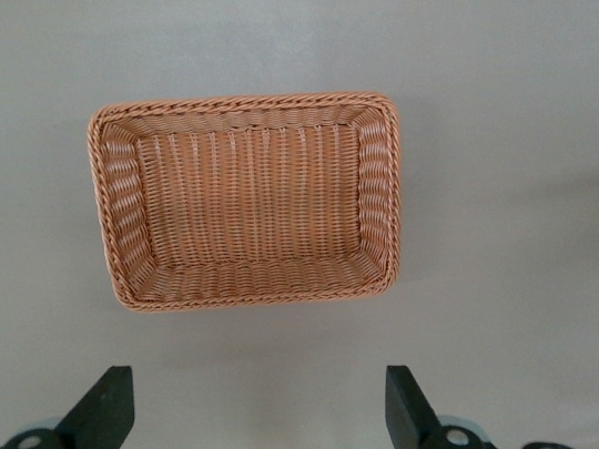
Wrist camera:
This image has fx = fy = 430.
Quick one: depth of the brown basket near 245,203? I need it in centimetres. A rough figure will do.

55

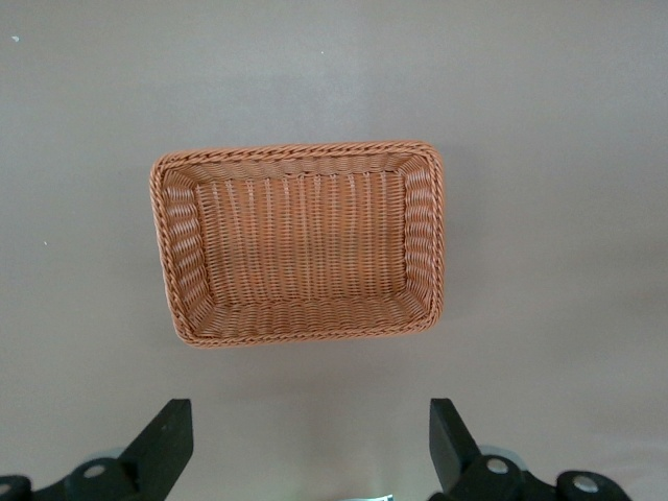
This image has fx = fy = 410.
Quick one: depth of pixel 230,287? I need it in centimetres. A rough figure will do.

56

